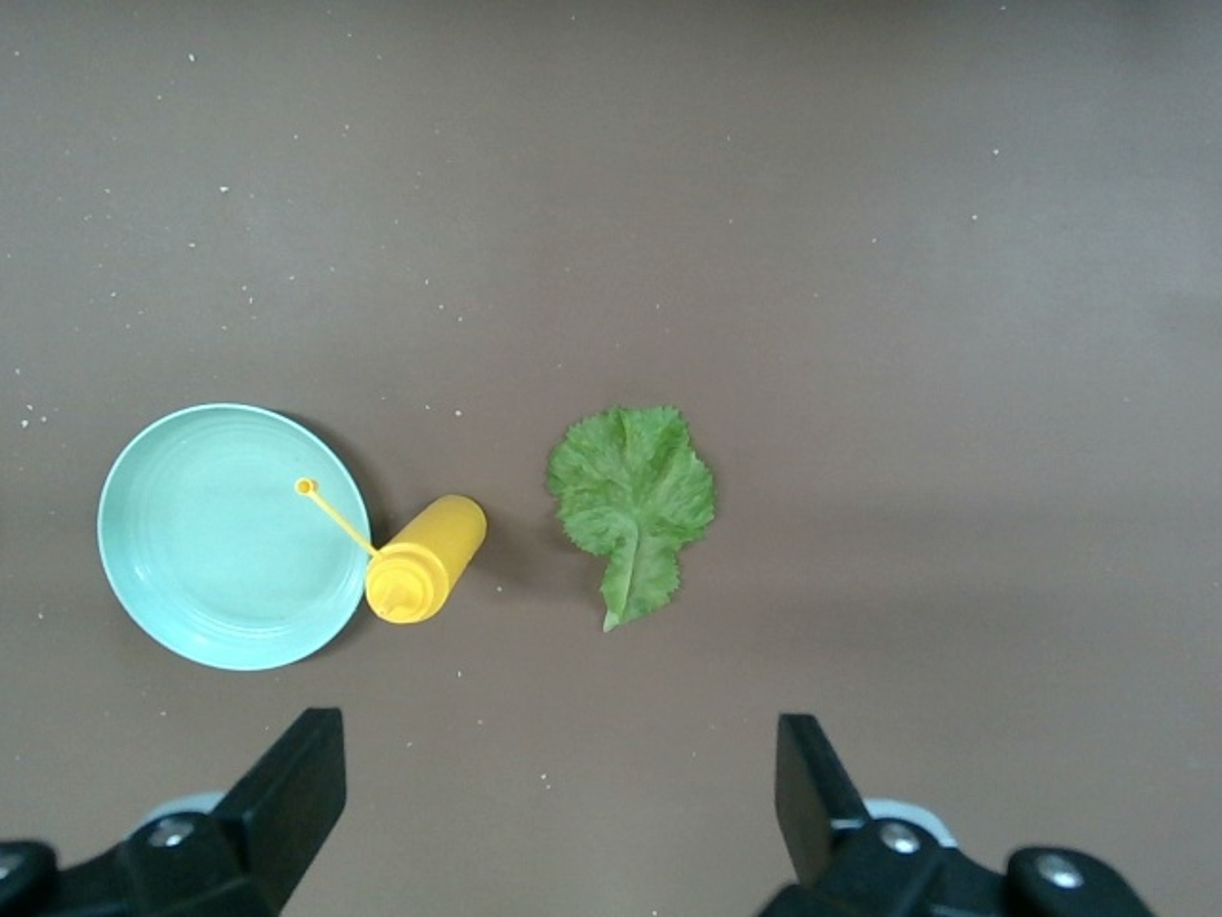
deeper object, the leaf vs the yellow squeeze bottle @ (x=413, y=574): the leaf
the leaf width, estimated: 11.1 cm
